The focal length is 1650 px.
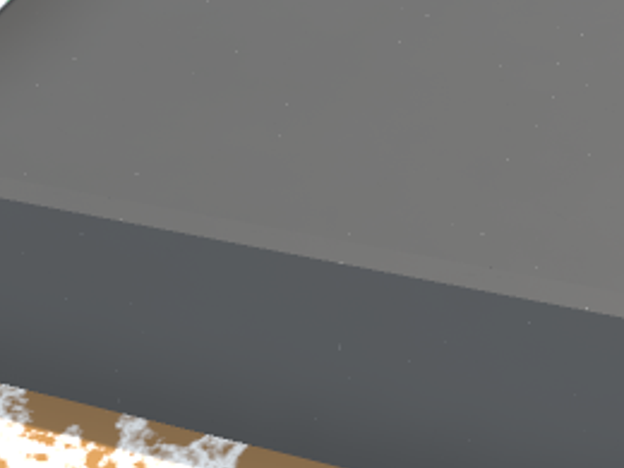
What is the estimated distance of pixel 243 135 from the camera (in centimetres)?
59.1

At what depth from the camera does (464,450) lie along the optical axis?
440mm

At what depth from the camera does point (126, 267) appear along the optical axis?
17.67 inches

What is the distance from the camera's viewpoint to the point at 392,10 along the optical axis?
0.650 meters

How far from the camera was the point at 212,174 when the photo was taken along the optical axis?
575 mm

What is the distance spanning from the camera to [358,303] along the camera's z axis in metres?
0.422

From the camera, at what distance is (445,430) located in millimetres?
438
